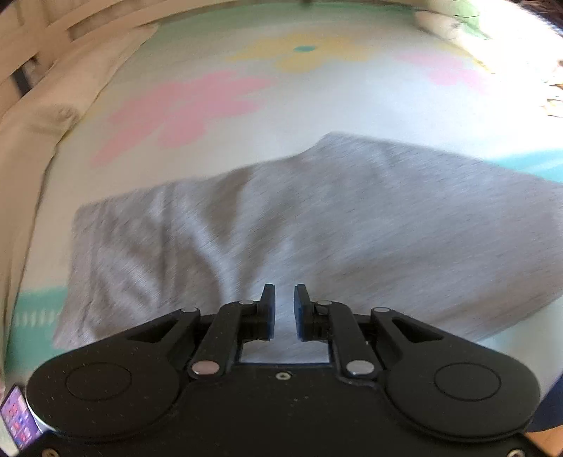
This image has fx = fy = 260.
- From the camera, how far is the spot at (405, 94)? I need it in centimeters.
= 40.0
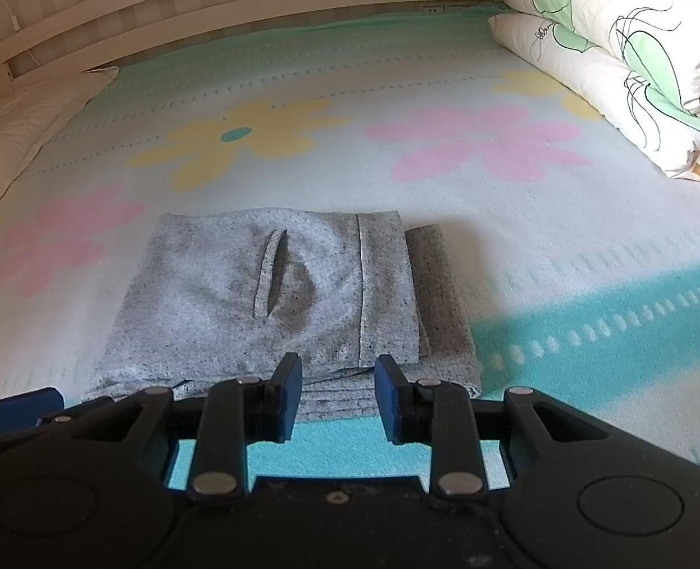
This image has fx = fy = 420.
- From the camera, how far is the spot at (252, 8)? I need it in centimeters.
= 92.7
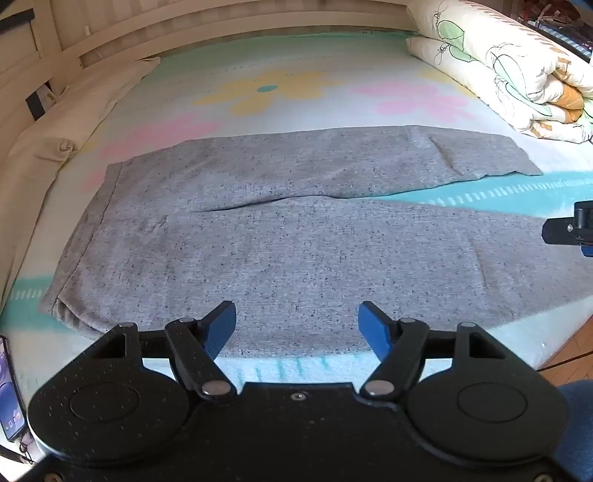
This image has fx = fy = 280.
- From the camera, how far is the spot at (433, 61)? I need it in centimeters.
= 67.5
